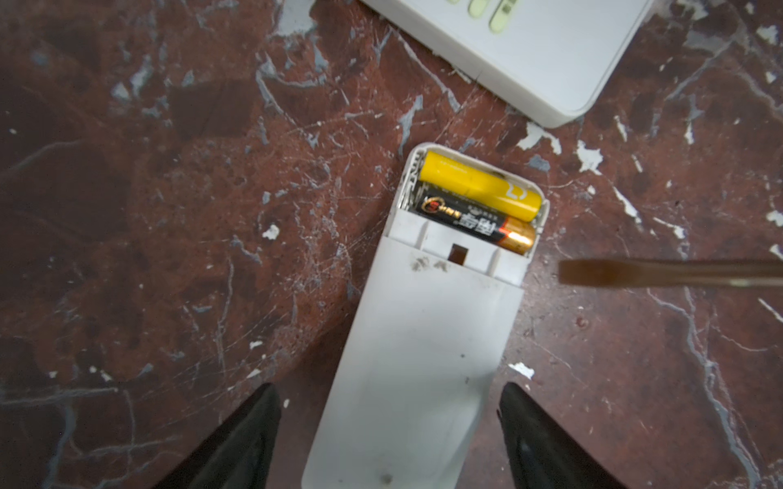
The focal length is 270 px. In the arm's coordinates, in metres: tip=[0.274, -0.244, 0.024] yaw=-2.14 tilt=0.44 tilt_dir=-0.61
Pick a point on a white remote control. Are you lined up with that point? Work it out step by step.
White remote control: pixel (423, 338)
Going straight down, the gripper lands at: (387, 402)
Gap right in the image: about 0.013 m
Gap up in the image: about 0.021 m
Image right, in the arm's axes = (cos(yaw), sin(yaw)) = (cos(-2.14), sin(-2.14)) = (-0.539, -0.842)
Image up, in the arm's axes = (-sin(yaw), cos(yaw)) = (0.842, -0.539)
Move = gap right * image right + gap up * image up = 0.013 * (-0.539, -0.842) + 0.021 * (0.842, -0.539) = (0.011, -0.022) m
Target = tip + move = (0.274, -0.244) + (0.011, -0.022) = (0.285, -0.266) m
Length of the move = sqrt(0.011^2 + (-0.022)^2) = 0.025 m
Lined up (within 0.02 m)? 0.025 >= 0.02, so no
